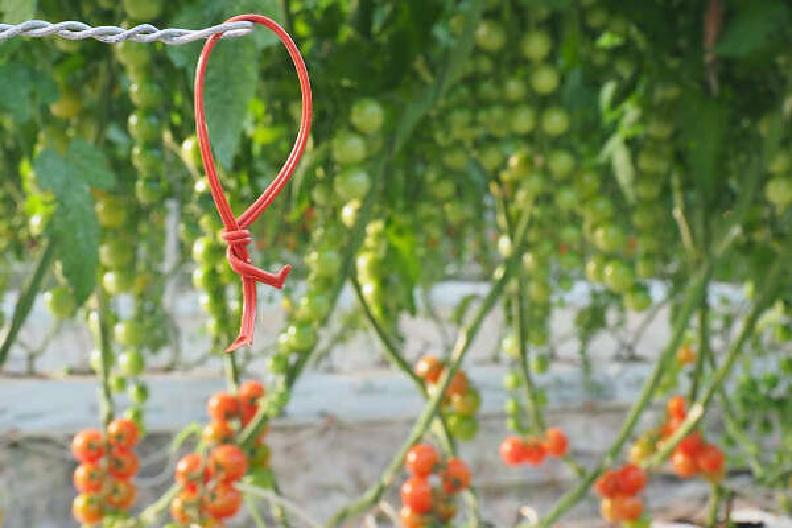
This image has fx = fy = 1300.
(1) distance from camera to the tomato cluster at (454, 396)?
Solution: Looks like 135.5 cm.
